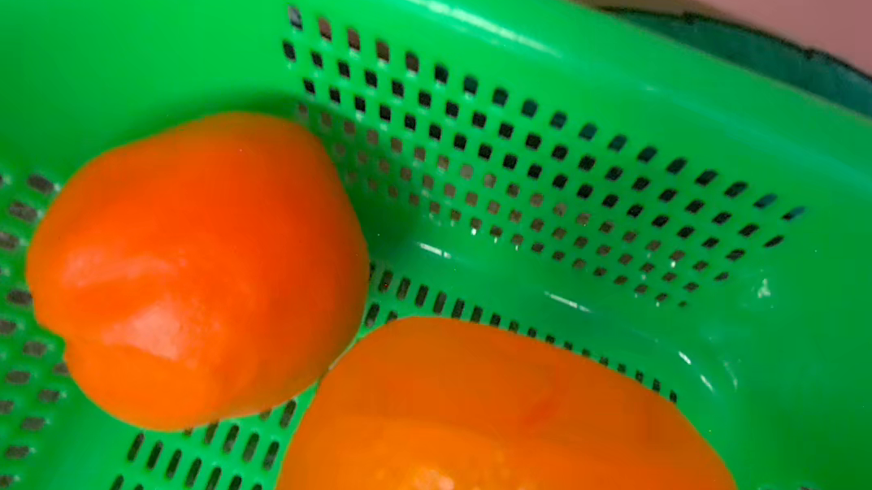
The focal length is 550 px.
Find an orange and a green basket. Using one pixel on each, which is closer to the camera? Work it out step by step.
Orange: at (195, 267), depth ~ 11.6 cm
Green basket: at (607, 197), depth ~ 14.8 cm
Compare the depths: 11.6 < 14.8
Closer to the camera: orange
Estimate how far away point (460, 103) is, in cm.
13.4
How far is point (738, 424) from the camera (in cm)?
18.2
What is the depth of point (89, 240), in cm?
11.6
